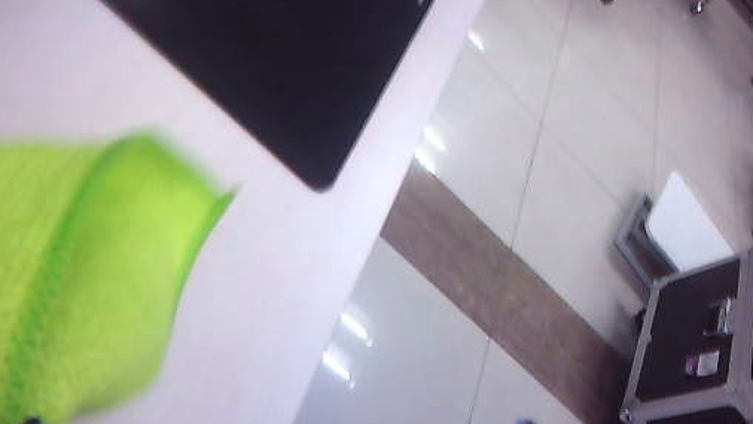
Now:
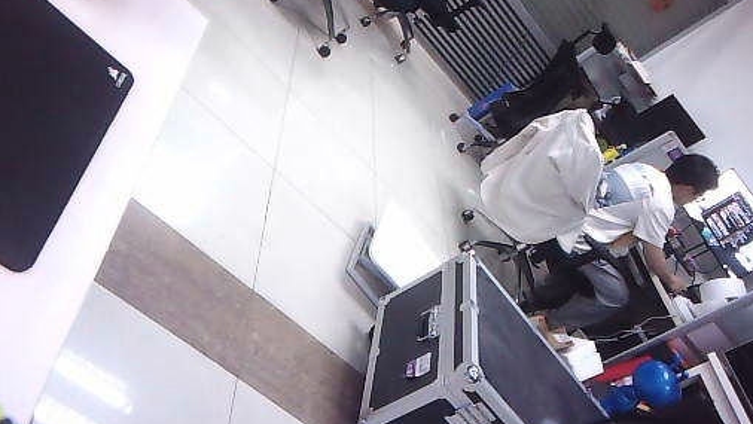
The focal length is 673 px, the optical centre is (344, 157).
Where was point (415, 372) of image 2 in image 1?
[698, 370]
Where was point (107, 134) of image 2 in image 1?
[406, 54]
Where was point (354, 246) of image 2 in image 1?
[626, 217]
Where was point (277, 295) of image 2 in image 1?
[536, 257]
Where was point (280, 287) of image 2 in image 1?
[539, 250]
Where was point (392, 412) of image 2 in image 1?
[663, 409]
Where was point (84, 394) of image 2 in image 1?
[342, 325]
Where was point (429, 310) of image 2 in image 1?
[720, 302]
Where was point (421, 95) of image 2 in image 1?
[719, 53]
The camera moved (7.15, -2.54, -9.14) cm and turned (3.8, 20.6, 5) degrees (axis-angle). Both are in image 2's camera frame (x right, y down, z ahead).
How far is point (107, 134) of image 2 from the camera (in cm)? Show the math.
Same point in image 1: (406, 54)
Lens distortion: small
With the camera's turn undone = (406, 54) rotated by (-3.8, -20.6, -5) degrees = (152, 103)
Disparity in x = 152 - 107 = 45 px
Pixels from centre = 152 - 344 = -192 px
Depth = (focal length * move right - pixels from centre * move ahead) / disparity = (673 * 7.15 - (-192) * (-9.14)) / 45 = (4811.95 - 1754.88) / 45 = 3057.07 / 45 = 67.9 cm
